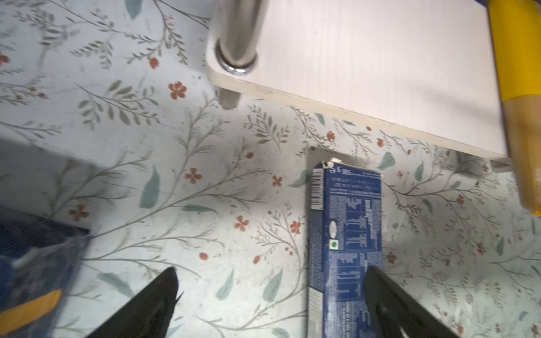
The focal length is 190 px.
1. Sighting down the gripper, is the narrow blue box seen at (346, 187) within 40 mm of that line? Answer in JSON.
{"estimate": false}
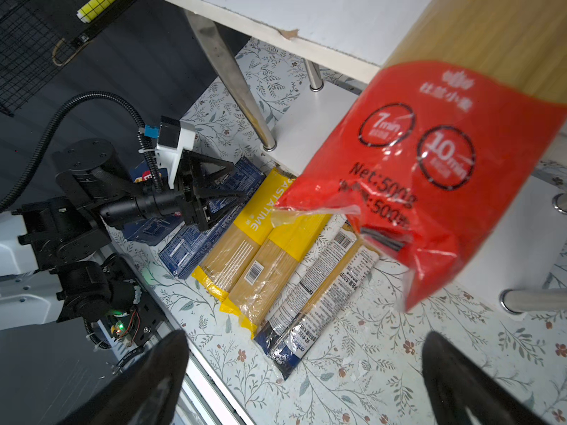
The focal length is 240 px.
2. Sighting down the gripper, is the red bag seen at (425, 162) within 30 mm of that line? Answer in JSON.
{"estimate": false}
